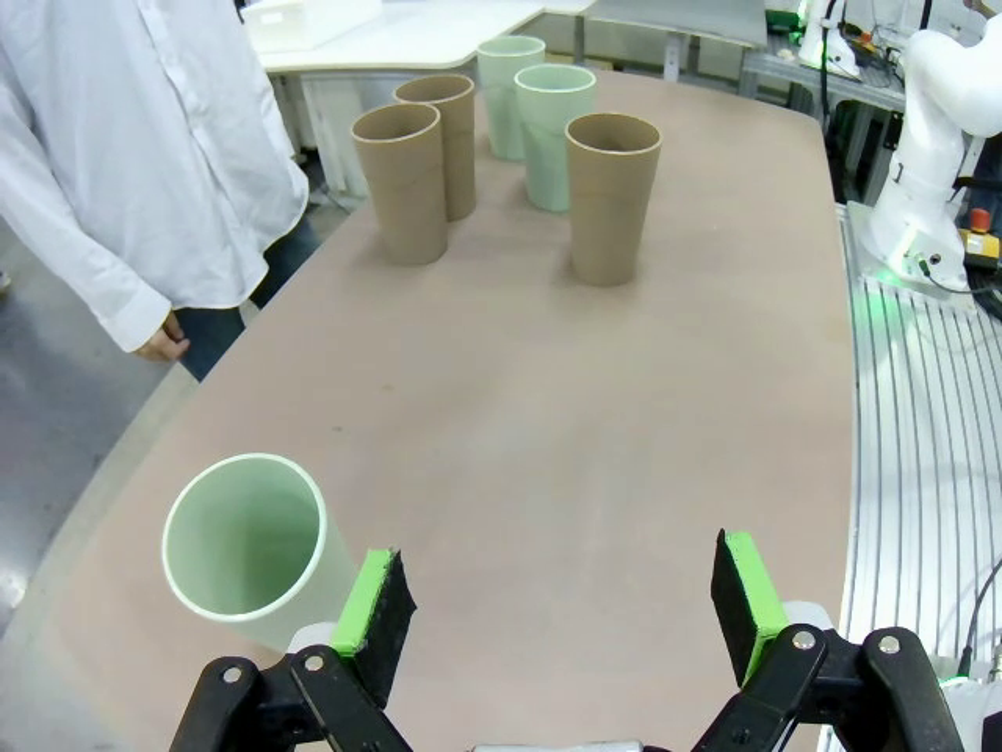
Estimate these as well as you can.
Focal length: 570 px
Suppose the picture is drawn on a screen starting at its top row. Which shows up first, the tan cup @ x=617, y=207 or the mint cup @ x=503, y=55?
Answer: the mint cup
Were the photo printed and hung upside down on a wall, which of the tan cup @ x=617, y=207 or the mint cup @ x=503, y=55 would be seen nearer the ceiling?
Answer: the tan cup
